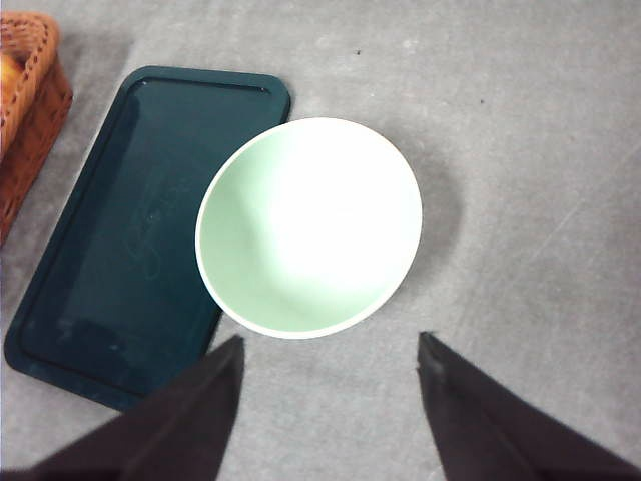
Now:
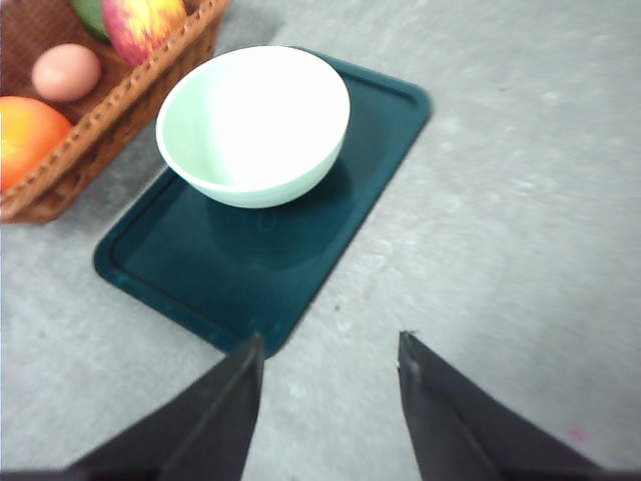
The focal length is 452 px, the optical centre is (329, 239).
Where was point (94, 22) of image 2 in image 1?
out of view
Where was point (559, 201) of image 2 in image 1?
[430, 164]
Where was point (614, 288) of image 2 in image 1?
[494, 244]
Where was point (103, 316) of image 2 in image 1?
[28, 404]
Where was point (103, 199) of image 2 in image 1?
[5, 287]
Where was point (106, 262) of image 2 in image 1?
[17, 351]
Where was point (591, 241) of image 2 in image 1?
[466, 199]
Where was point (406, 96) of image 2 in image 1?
[262, 91]
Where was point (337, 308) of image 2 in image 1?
hidden
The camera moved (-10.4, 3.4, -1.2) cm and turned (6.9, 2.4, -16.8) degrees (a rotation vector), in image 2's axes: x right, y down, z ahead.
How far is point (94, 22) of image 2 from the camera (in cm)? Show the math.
In image 1: out of view, so can't triangulate
Depth by eye ≈ 40.7 cm
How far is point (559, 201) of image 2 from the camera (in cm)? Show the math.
In image 1: (430, 164)
Lens distortion: small
With the camera's turn undone = (430, 164) rotated by (-6.9, -2.4, 16.8) degrees = (419, 248)
Parallax in x = 419 − 559 = -140 px
Pixels from centre = 419 − 329 = 90 px
Depth = (focal length × move right − pixels from centre × move ahead) / parallax = (452 × (-10.4) − 90 × (-1.2)) / (-140) = (-4700.8 − (-108)) / (-140) = -4592.8 / (-140) = 32.8 cm
